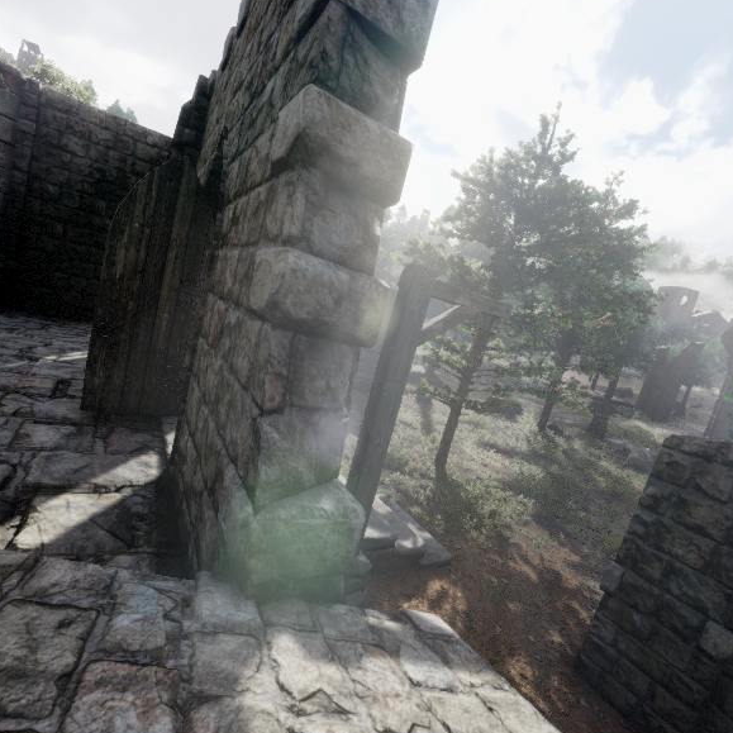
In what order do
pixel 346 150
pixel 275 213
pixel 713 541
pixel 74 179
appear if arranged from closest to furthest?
pixel 346 150
pixel 275 213
pixel 713 541
pixel 74 179

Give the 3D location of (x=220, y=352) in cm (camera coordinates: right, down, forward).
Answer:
(-124, -12, 343)

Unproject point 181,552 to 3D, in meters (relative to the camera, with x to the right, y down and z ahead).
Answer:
(-1.63, 1.64, 3.54)

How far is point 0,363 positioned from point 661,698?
1080cm

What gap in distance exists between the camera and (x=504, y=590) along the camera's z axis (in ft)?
24.0

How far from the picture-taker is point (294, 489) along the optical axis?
2423mm

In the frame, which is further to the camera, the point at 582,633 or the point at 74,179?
the point at 74,179

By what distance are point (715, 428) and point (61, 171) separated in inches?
1656

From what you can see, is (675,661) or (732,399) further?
(732,399)

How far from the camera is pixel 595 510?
476 inches

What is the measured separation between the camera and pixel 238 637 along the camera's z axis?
5.74ft

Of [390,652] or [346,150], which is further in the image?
[346,150]

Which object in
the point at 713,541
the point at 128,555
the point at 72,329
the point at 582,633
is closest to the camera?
the point at 128,555

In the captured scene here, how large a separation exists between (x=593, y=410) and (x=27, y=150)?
35.9 metres

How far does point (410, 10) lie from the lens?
258 centimetres

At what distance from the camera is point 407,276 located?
178 inches

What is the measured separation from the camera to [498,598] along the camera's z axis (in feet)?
22.5

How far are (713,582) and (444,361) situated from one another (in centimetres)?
838

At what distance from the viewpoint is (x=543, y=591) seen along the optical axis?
756 centimetres

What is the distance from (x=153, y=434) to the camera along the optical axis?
573 cm

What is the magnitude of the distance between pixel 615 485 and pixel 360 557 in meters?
12.9

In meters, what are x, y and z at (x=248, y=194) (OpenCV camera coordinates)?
(-1.00, -1.47, 3.43)

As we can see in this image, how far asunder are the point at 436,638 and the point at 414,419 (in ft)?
45.9
